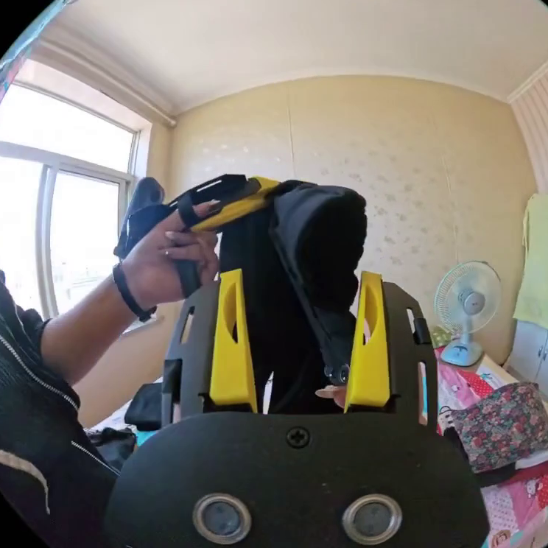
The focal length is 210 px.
sensor-to-surface at 386,120 distance (m)	1.18
estimated 3D distance, the surface at 276,103 to the surface at 224,101 (m)	0.65
the surface at 448,217 distance from viewpoint (m)	1.09
closer one (the surface at 276,103, the surface at 194,113)	surface at 276,103
